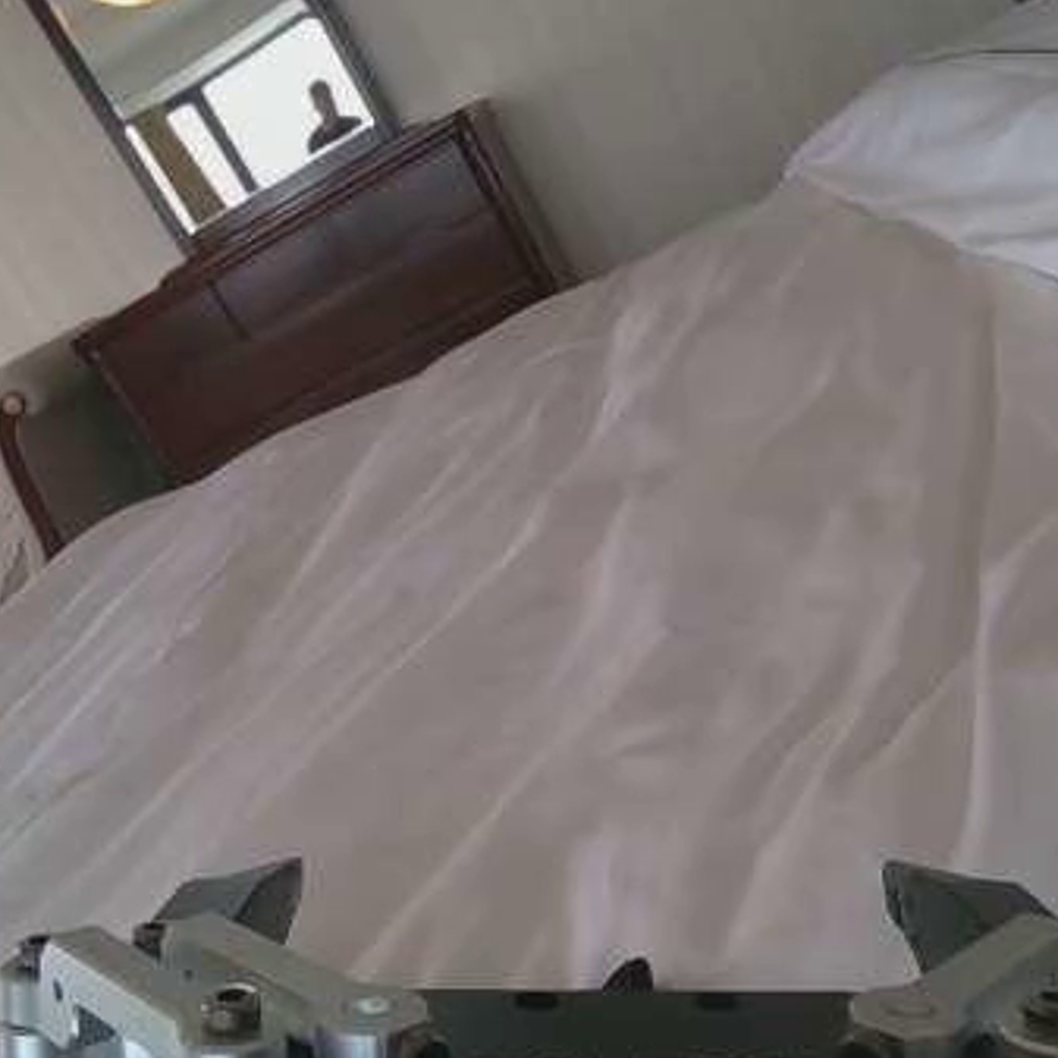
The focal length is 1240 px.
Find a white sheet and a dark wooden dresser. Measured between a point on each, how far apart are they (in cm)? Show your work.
White sheet: at (836, 544), depth ≈ 55.1 cm
Dark wooden dresser: at (409, 249), depth ≈ 297.3 cm
Difference across the image ≈ 94.3 cm
Depth difference = 297.3 − 55.1 = 242.2 cm
Total distance = √(difference across the image² + depth difference²) = √(94.3² + 242.2²) = 259.9 cm
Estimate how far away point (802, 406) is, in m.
0.722
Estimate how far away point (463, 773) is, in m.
0.553
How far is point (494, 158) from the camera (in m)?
2.942
